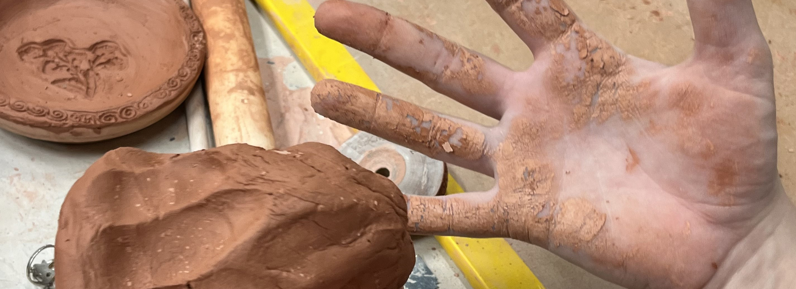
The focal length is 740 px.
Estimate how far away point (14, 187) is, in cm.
39.8
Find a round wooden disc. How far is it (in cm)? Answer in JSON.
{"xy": [396, 164], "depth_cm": 39.7}
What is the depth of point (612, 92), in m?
0.299
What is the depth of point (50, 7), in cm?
43.5
